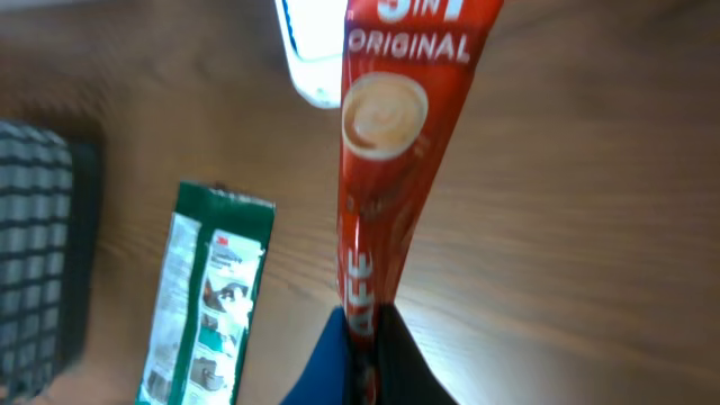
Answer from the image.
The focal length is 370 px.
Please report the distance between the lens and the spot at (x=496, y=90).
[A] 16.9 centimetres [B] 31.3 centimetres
B
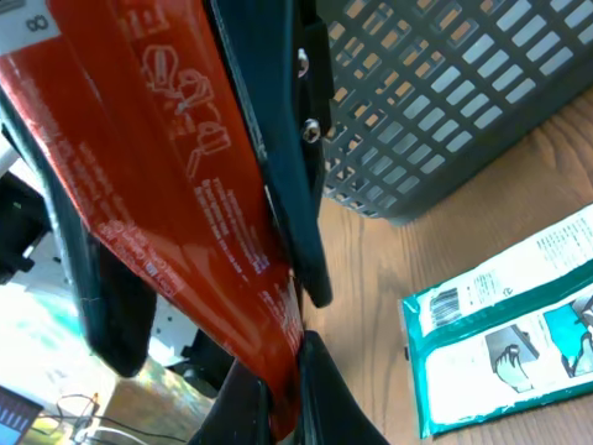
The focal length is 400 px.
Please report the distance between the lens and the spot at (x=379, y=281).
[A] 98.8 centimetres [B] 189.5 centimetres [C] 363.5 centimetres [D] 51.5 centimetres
D
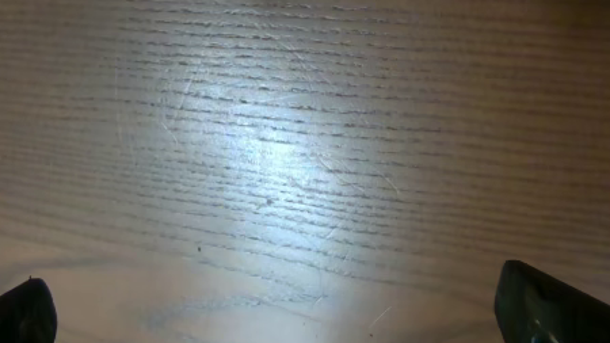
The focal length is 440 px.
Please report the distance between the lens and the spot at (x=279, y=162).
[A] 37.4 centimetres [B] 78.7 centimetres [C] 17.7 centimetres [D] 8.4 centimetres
C
